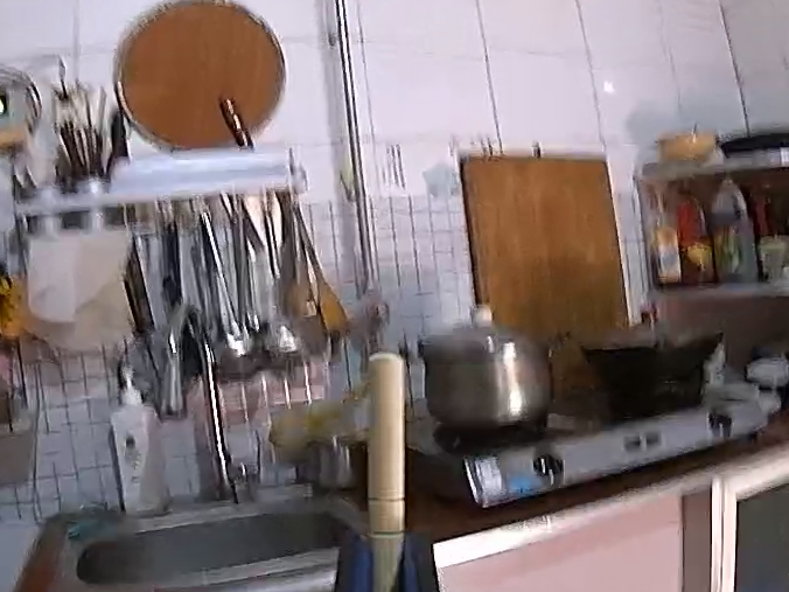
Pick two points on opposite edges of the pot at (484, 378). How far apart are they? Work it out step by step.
True size ~ 22.8 cm
Opposite edges: (425, 374), (549, 361)
Size in the image = sqrt((549 - 425)**2 + (374 - 361)**2) = 125 px
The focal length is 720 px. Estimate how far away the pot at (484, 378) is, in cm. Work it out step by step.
Depth = focal length * true size / size in the image = 720 * 22.8 / 125 = 131.3 cm
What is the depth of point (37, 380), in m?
1.357
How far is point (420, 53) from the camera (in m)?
1.624
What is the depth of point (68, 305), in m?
1.220
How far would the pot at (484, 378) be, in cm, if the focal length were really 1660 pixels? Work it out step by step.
Depth = focal length * true size / size in the image = 1660 * 22.8 / 125 = 302.8 cm
